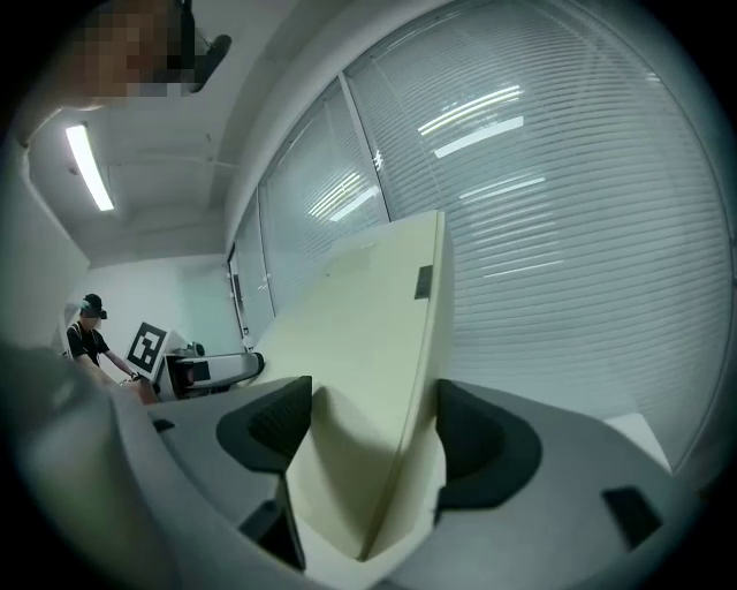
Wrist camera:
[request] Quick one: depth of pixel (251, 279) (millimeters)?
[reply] It's about 1571 millimeters away.
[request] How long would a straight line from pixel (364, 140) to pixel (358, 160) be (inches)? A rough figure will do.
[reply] About 3 inches, straight-line.
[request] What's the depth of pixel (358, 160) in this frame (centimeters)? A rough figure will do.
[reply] Its depth is about 57 centimeters.
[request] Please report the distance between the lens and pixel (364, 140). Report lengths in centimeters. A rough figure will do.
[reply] Its depth is about 53 centimeters.
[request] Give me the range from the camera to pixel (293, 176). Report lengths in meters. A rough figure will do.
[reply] Looks like 0.88 meters.
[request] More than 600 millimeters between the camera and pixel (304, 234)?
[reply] yes
